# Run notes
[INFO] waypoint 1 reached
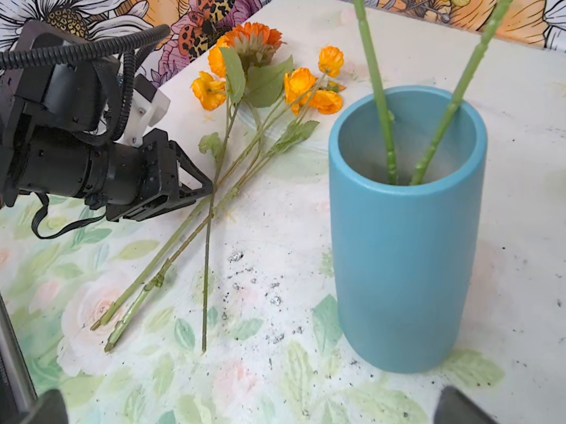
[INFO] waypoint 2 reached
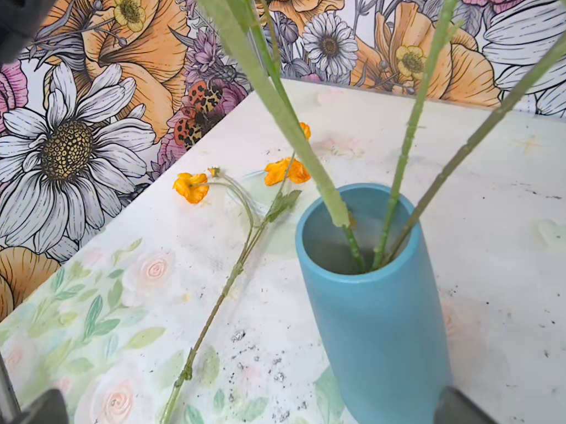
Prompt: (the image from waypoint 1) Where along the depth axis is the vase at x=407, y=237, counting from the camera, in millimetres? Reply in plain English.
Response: Roughly 186 mm.

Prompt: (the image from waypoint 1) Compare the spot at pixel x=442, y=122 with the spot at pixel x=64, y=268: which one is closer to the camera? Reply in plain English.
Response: The closer one is the spot at pixel x=442, y=122.

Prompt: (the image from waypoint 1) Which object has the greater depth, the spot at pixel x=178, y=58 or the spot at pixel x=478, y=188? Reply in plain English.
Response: The spot at pixel x=178, y=58 is more distant.

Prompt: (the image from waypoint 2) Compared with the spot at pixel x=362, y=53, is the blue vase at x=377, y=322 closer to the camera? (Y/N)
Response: Y.

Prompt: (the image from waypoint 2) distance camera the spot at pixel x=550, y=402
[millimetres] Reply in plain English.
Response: The camera is 331 mm from the spot at pixel x=550, y=402.

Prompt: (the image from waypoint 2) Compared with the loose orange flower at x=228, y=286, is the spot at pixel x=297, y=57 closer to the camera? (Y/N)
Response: N.

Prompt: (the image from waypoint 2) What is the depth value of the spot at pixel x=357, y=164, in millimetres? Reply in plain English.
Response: The depth is 571 mm.

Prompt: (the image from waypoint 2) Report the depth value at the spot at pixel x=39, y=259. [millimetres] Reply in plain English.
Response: The camera is 640 mm from the spot at pixel x=39, y=259.

